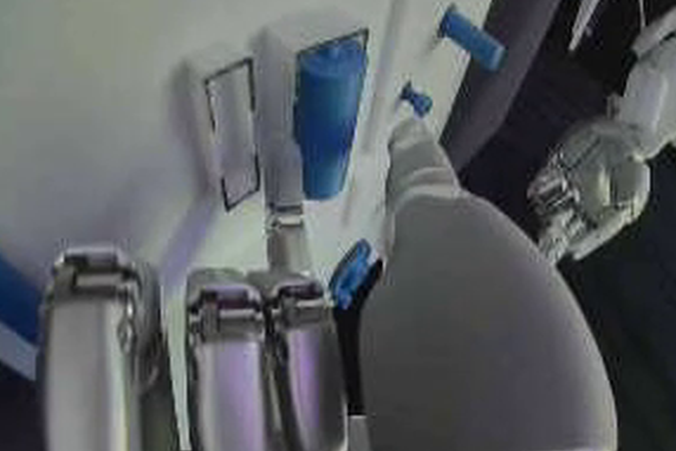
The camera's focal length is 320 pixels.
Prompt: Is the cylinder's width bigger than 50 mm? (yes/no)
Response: no

